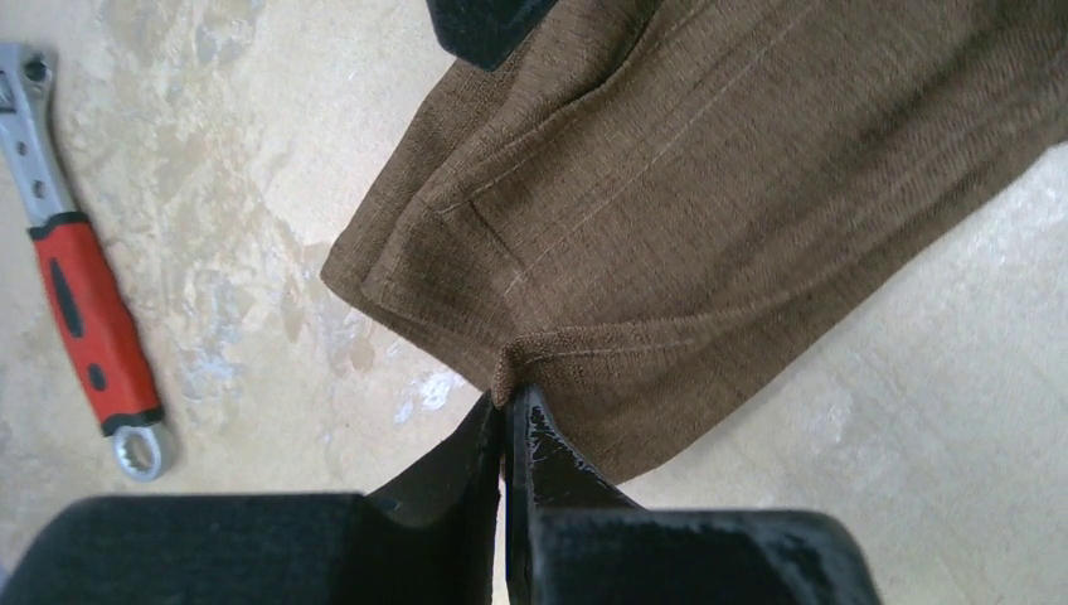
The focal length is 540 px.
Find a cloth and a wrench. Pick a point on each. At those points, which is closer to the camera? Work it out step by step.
Cloth: at (654, 194), depth ≈ 17.0 cm
Wrench: at (95, 322), depth ≈ 25.3 cm
Comparison: 17.0 < 25.3
Answer: cloth
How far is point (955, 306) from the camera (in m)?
0.16
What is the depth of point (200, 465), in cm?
26.7
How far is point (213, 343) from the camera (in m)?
0.25
